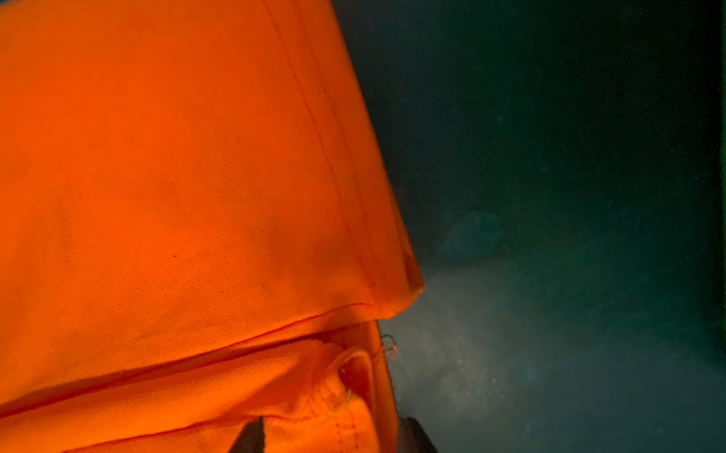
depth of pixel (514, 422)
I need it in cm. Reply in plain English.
Its depth is about 13.9 centimetres.

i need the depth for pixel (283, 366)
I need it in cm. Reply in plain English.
I'd estimate 11.6 centimetres.

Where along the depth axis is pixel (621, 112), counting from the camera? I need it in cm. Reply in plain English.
Roughly 11.7 centimetres.

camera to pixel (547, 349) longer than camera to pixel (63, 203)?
Yes

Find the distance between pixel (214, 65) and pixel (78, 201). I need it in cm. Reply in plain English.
~6.2 centimetres

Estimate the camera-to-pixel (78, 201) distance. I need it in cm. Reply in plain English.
The camera is 10.7 centimetres from pixel (78, 201).

